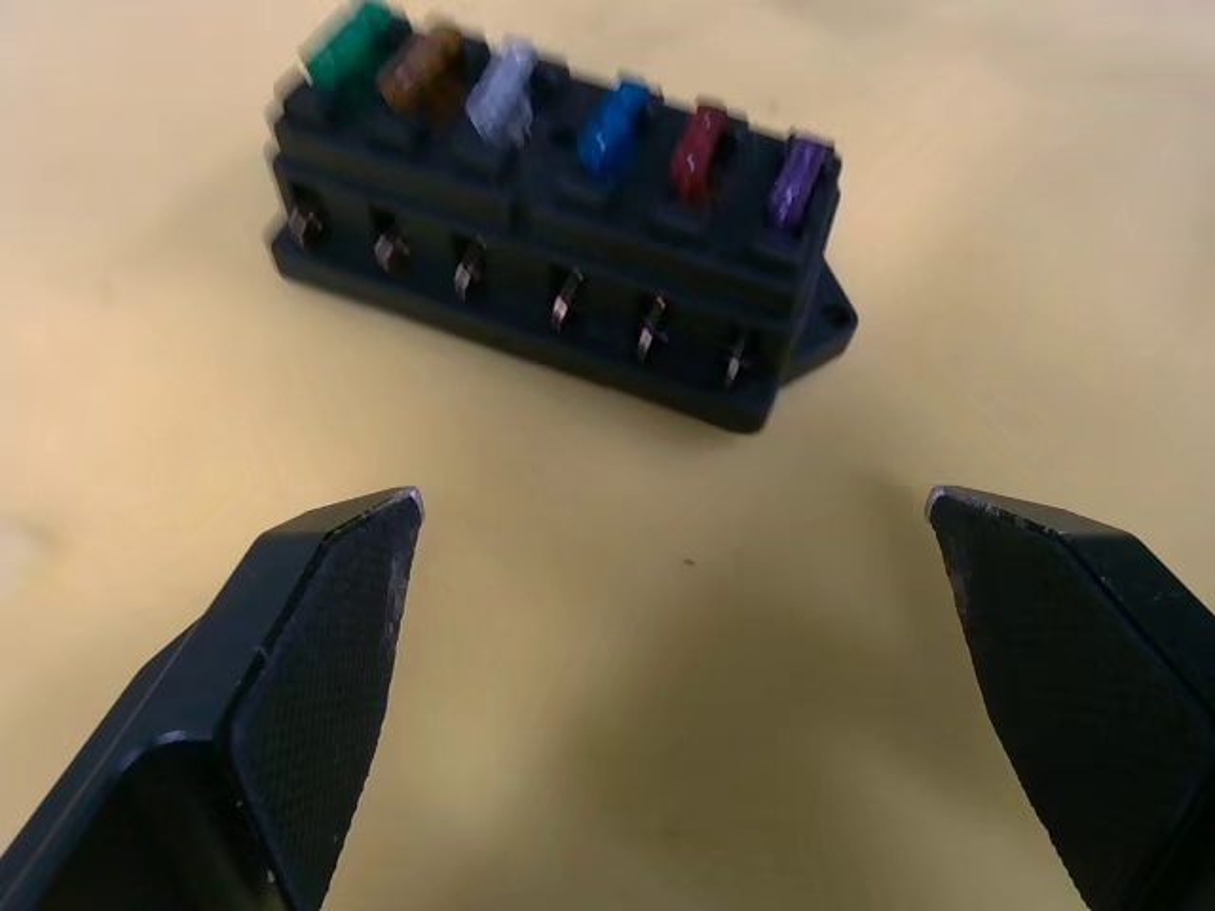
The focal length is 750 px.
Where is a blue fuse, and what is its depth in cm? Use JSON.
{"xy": [610, 133], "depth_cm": 11.0}
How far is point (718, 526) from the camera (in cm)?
11.5
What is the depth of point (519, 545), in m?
0.11
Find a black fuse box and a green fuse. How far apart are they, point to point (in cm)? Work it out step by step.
Black fuse box: pixel (393, 200), depth ≈ 11.7 cm
Green fuse: pixel (348, 55), depth ≈ 11.6 cm
Offset in the image plane ≈ 2.4 cm
Depth offset = 11.7 - 11.6 = 0.1 cm
Distance = √(offset in the image plane² + depth offset²) = √(2.4² + 0.1²) = 2.4 cm
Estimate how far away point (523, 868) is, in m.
0.09
